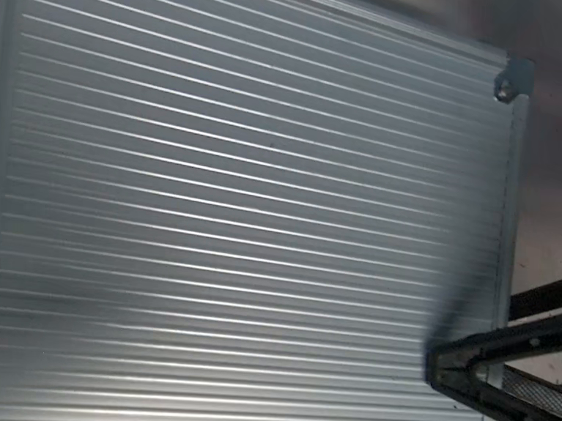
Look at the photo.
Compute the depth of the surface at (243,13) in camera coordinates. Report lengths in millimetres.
190mm
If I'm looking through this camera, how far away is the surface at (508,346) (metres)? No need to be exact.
0.20m
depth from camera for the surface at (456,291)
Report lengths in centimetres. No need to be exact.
23cm
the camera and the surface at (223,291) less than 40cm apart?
yep
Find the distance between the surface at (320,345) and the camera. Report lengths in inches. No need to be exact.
8in
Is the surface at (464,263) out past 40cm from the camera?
nope
